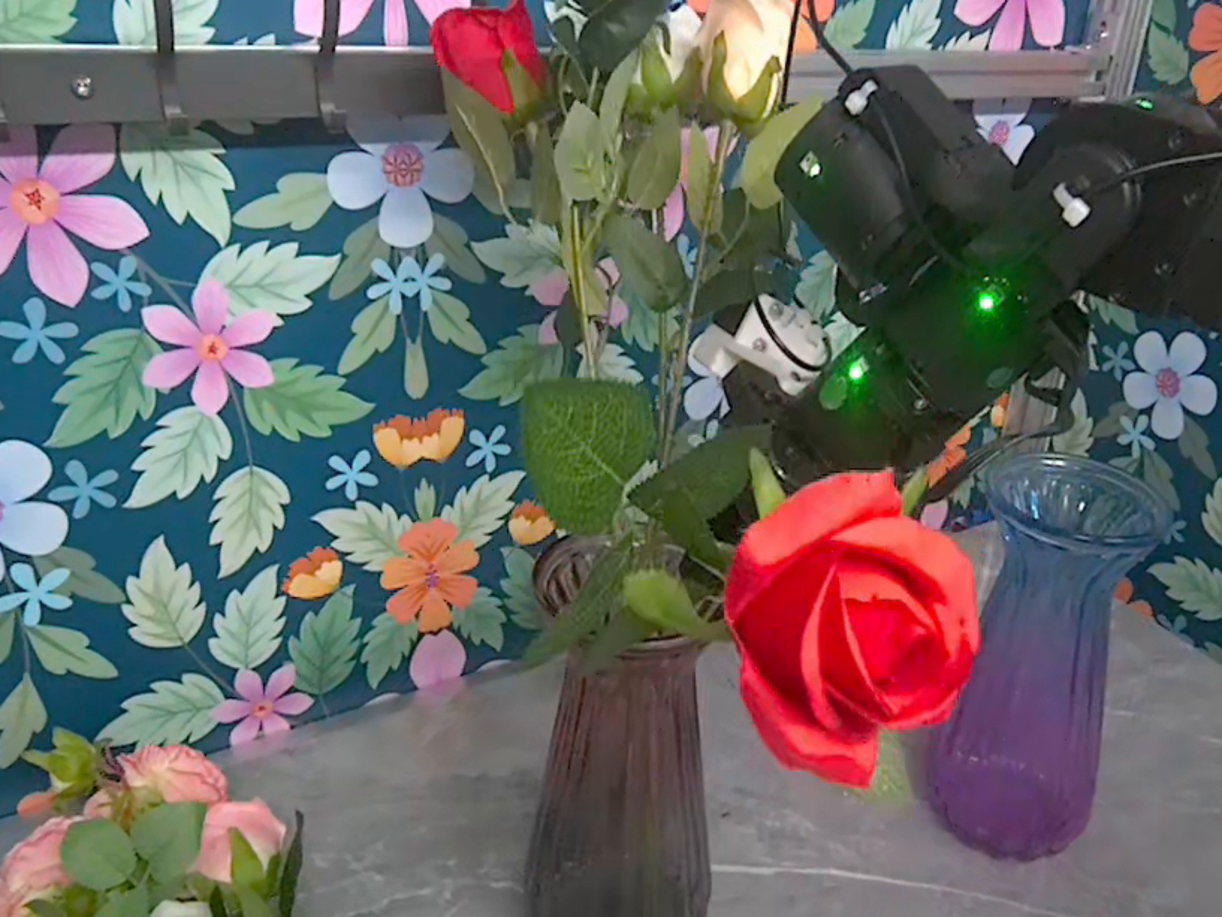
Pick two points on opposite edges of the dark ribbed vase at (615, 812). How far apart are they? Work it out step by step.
Actual size ≈ 8.6 cm
Endpoints: (538, 815), (705, 809)
Apparent size = √((705 − 538)² + (815 − 809)²) = 167 px
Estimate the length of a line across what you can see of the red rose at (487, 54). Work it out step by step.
Actual size ≈ 5.2 cm
Endpoints: (473, 7), (507, 116)
Apparent size = √((507 − 473)² + (116 − 7)²) = 114 px
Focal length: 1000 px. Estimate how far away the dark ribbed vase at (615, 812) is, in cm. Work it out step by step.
Depth = focal length × actual size / apparent size = 1000 × 8.6 / 167 = 51.5 cm
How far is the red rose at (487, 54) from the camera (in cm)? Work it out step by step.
Depth = focal length × actual size / apparent size = 1000 × 5.2 / 114 = 45.6 cm
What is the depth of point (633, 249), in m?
0.496
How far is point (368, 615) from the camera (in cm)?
69.9
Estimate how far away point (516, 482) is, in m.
0.726
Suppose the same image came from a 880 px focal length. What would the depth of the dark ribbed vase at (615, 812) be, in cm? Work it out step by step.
Depth = focal length × actual size / apparent size = 880 × 8.6 / 167 = 45.3 cm
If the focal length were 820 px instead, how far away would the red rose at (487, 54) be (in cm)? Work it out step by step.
Depth = focal length × actual size / apparent size = 820 × 5.2 / 114 = 37.4 cm
